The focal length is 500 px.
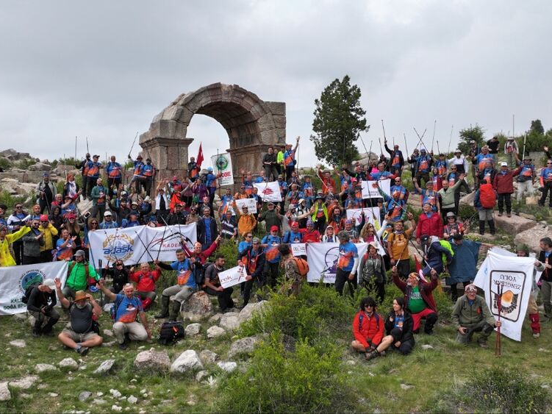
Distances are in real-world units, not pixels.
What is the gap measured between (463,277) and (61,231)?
857 centimetres

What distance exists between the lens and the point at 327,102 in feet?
118

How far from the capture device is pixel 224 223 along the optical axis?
12914 mm

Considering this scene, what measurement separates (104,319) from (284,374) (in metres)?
4.79

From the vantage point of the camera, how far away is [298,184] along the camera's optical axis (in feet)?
52.8

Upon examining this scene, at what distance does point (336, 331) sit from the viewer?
886 cm

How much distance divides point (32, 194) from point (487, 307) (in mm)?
16652

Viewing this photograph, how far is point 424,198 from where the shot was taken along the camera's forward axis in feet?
45.7

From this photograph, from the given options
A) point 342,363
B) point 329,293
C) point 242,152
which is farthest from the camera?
point 242,152

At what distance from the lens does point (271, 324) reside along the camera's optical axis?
320 inches

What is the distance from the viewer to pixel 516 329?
8363mm

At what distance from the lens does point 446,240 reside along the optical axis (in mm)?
10938

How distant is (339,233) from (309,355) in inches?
173

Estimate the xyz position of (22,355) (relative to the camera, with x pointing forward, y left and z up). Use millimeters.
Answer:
(7642, 3970, -2327)

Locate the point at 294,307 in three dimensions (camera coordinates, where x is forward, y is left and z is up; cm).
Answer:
(850, -30, -167)

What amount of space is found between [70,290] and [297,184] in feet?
27.3

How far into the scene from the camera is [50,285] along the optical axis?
9.78m

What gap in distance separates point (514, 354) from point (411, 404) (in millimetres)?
2666

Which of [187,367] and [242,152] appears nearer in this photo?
[187,367]

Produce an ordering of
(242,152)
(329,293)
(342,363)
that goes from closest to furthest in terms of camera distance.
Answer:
1. (342,363)
2. (329,293)
3. (242,152)

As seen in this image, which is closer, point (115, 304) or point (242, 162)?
point (115, 304)

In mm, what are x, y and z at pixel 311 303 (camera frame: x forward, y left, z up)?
(9124, -624, -1727)

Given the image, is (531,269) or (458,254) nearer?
(531,269)
